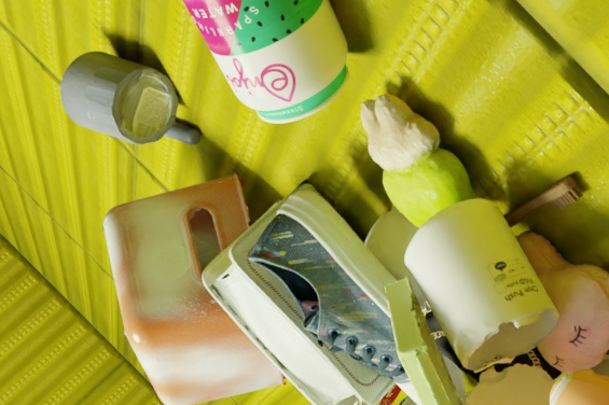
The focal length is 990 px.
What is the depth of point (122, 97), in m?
1.011
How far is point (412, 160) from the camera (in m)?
0.705
